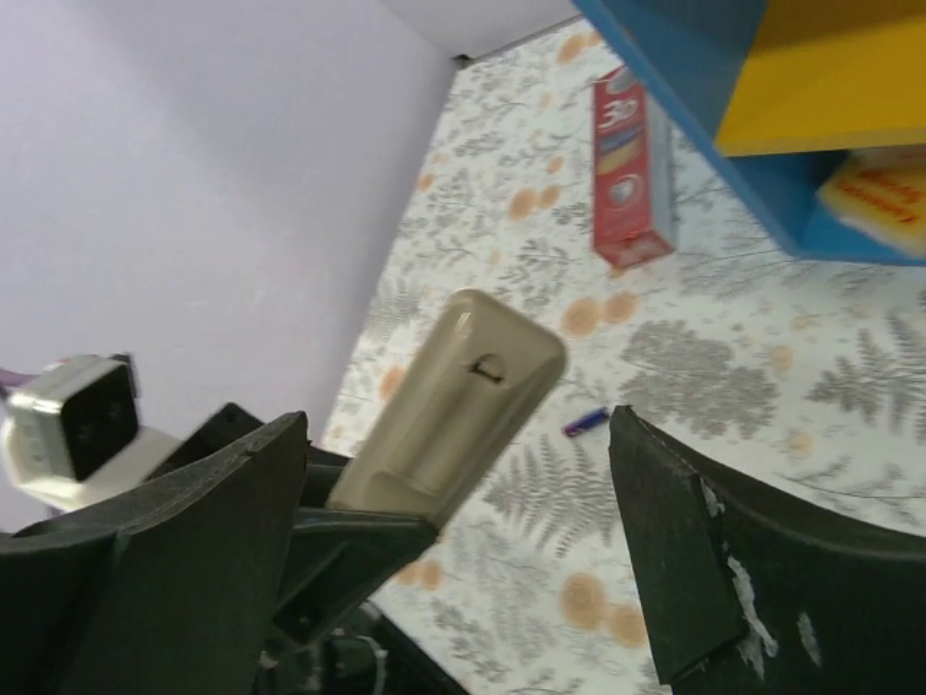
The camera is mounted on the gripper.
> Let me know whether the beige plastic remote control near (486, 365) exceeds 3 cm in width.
yes
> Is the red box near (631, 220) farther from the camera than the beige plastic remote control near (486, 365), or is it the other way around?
the red box
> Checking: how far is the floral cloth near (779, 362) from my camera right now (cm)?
around 37.8 cm
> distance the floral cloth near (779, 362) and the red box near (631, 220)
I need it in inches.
around 6.2 in
